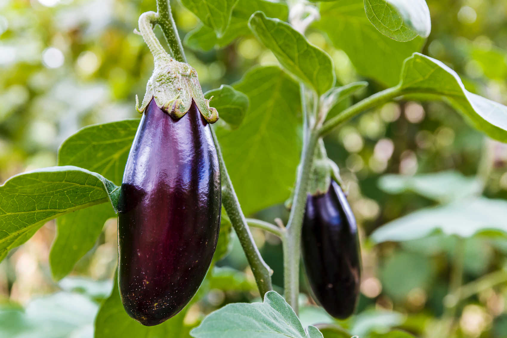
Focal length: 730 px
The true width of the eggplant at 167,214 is 0.068 metres.
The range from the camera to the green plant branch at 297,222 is 0.643 metres.
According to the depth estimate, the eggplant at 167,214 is 0.490 metres from the camera.
